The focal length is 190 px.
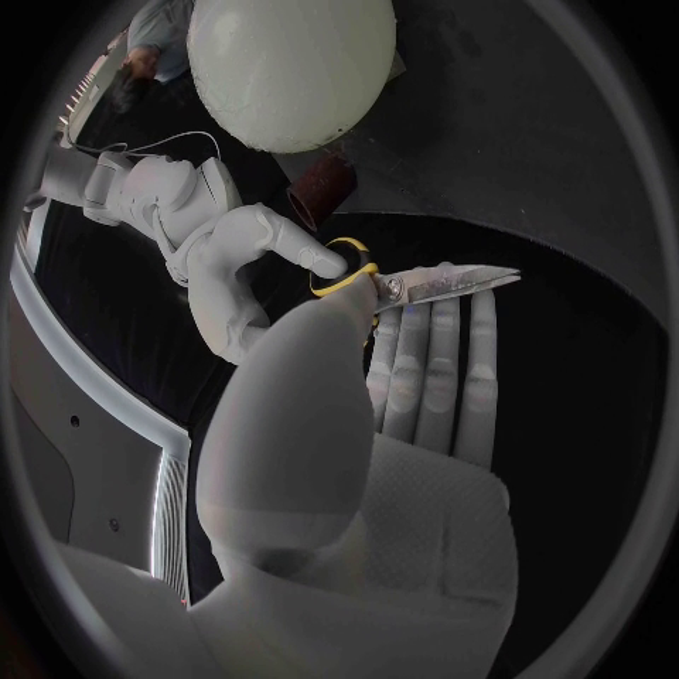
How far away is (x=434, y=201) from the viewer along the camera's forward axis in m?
0.21

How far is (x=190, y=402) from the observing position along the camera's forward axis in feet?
3.96

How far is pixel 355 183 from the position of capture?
311mm

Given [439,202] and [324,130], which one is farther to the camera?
[439,202]

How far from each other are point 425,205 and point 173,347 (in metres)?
1.50

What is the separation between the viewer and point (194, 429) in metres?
1.26

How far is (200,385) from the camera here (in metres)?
1.19

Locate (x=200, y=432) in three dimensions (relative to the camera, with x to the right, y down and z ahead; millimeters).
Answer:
(-1076, 552, 1161)

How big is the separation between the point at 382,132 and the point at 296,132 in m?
0.15

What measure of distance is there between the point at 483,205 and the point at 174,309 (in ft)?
4.71

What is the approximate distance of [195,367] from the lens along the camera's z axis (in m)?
1.13

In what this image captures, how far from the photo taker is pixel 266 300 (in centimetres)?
110.6

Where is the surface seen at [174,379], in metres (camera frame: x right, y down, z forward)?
(-1.243, 0.230, 1.096)

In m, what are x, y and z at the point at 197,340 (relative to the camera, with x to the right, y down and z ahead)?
(-0.973, -0.004, 1.076)

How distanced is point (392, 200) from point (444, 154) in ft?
0.43

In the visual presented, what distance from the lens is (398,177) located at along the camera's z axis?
0.23 m

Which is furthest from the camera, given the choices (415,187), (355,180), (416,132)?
(355,180)

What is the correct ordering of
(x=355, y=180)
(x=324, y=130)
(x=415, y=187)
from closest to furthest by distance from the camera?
(x=324, y=130) → (x=415, y=187) → (x=355, y=180)

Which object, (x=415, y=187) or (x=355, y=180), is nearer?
(x=415, y=187)

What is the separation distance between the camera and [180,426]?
1.22 meters

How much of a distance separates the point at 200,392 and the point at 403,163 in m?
1.62

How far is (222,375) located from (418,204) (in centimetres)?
143.3

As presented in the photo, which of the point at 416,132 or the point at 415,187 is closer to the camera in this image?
the point at 416,132
